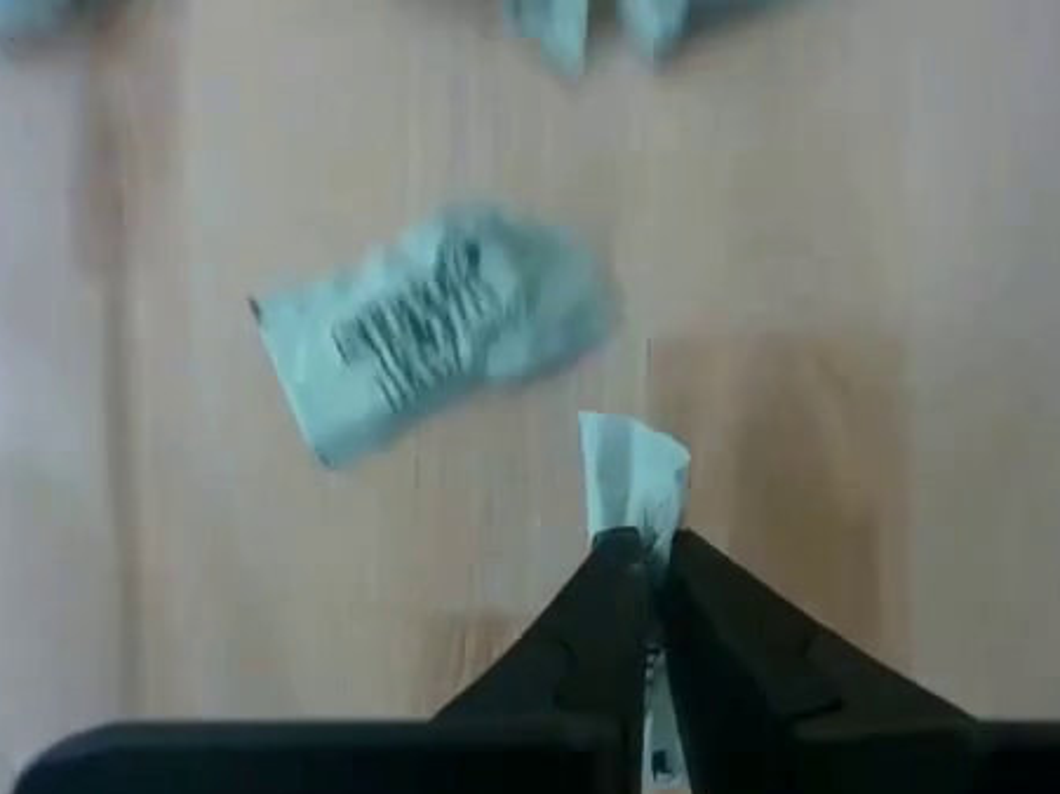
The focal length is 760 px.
The breadth of the printed sugar-substitute wrapper located at (471, 306) is about 0.030 m.
The picture puts the printed sugar-substitute wrapper located at (471, 306) at a depth of 0.133 m.
A ruler laid along the printed sugar-substitute wrapper located at (471, 306) would read about 0.059 m.
